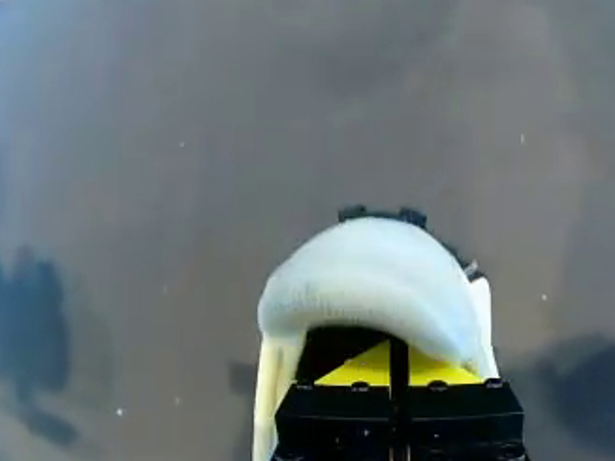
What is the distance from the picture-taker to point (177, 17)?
0.26m

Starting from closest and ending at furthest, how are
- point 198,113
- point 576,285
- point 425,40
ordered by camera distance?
point 576,285 < point 425,40 < point 198,113

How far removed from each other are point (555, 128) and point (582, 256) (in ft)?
0.24

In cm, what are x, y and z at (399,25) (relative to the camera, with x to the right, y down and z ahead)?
(5.1, -12.4, 21.3)

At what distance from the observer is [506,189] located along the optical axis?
18.1 centimetres

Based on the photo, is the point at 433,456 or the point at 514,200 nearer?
the point at 433,456

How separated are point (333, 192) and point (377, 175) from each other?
24 millimetres

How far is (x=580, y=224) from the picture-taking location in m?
0.17

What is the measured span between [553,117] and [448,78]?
0.06m

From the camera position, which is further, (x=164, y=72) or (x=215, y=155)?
(x=164, y=72)

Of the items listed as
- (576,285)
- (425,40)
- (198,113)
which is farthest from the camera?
(198,113)

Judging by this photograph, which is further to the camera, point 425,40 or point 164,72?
point 164,72

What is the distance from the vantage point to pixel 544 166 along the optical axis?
7.01 inches

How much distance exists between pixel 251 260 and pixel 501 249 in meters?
0.13

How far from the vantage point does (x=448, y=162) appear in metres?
0.19

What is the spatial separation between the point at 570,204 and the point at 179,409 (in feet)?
0.79

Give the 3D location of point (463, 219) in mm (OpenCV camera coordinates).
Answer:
(76, -5, 184)

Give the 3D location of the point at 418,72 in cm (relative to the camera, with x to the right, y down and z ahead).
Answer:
(6.0, -8.9, 20.4)

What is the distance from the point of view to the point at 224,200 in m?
0.22

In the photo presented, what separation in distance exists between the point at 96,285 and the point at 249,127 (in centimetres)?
14.0

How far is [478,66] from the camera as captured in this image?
19.6 centimetres

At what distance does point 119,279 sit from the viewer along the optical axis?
225 mm

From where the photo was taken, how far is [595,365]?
15.3 cm
